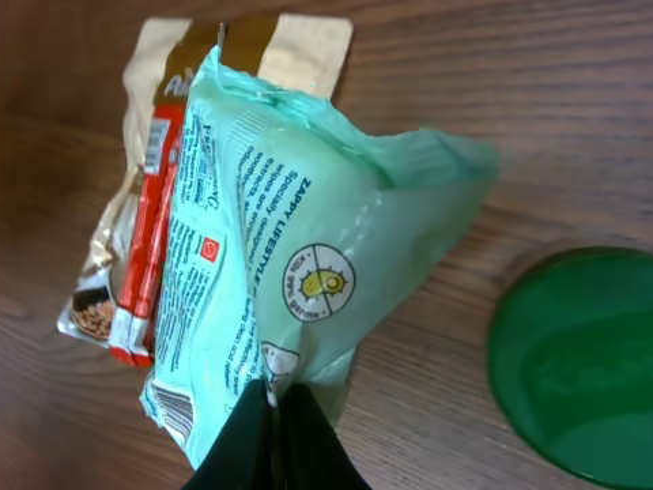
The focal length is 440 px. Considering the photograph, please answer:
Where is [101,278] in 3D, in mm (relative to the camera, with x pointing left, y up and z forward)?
(155, -23, 289)

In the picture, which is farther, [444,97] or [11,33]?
[11,33]

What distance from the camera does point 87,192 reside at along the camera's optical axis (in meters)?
0.32

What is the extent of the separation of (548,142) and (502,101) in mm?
28

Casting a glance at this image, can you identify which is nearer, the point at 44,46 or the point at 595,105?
the point at 595,105

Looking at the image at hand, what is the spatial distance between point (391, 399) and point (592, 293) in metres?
0.11

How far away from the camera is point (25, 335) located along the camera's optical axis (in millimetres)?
360

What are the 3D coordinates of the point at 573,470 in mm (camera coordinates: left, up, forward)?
(-107, -98, 202)

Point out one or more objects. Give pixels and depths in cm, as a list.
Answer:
- green glow [608, 361]: 19.4 cm
- packet [276, 259]: 8.0 cm

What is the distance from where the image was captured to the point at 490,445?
0.718 ft

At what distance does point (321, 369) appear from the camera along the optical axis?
3.39 inches

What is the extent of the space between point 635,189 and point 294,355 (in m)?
0.18

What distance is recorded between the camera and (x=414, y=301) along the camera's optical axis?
231 millimetres

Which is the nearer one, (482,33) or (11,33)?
(482,33)

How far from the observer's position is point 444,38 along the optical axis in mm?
221

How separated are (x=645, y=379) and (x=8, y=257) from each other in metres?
0.45

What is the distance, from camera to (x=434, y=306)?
0.744 feet

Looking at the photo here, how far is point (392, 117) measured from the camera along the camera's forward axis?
9.11 inches
